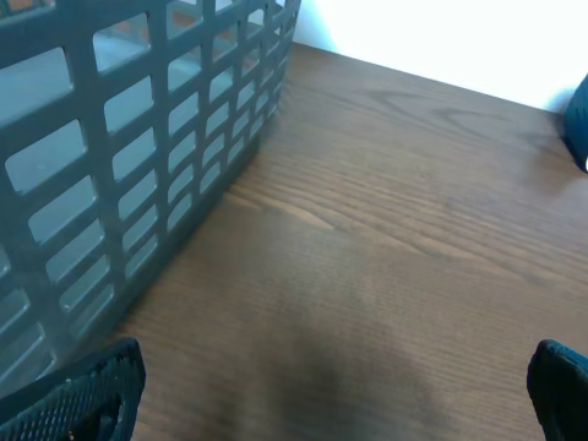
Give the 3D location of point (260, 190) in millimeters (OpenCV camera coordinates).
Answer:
(-27, -25, 333)

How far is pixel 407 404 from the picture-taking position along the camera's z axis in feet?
0.721

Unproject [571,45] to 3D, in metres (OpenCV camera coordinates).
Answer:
(0.350, -0.221, 0.466)

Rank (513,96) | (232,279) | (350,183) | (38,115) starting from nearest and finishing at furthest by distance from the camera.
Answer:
(38,115) < (232,279) < (350,183) < (513,96)

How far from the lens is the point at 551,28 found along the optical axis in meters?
0.461

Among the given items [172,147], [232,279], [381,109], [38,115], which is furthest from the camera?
[381,109]

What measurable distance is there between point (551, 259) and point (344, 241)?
0.180m

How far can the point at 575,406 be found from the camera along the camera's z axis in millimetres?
74

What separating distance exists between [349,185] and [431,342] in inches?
6.09

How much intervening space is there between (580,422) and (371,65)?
535mm

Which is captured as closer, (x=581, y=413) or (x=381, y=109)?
(x=581, y=413)

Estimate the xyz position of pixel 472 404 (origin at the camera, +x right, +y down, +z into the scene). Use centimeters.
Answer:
(10.4, 10.8, 22.2)

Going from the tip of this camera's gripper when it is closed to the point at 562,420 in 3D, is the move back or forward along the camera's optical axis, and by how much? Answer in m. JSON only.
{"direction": "back", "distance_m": 0.017}

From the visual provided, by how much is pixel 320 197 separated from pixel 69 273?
211 mm

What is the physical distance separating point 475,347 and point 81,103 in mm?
250

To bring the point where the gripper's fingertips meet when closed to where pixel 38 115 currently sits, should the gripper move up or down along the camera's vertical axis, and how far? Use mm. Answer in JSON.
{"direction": "up", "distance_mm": 62}

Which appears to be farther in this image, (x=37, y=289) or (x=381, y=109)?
(x=381, y=109)

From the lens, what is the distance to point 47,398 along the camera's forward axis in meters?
0.071

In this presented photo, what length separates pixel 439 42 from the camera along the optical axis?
1.672 feet

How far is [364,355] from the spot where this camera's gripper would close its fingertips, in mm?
156

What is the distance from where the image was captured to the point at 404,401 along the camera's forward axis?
22.1 cm

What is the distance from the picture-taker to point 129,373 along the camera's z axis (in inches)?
3.82

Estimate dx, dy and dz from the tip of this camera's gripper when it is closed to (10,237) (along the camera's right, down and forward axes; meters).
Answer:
(-0.090, -0.029, 0.028)

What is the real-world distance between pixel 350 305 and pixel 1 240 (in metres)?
0.194

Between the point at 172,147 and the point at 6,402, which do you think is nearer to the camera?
the point at 6,402

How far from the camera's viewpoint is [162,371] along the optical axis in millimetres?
221

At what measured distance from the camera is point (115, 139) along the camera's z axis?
149 mm
